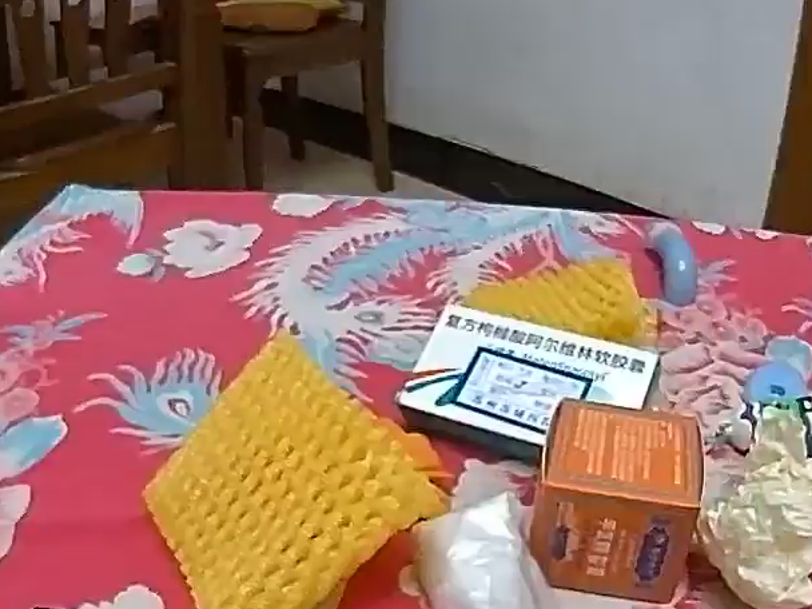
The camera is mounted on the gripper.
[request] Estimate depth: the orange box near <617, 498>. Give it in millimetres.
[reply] 233 millimetres or so.
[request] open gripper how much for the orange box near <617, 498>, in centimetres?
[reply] Around 4.7 centimetres across.
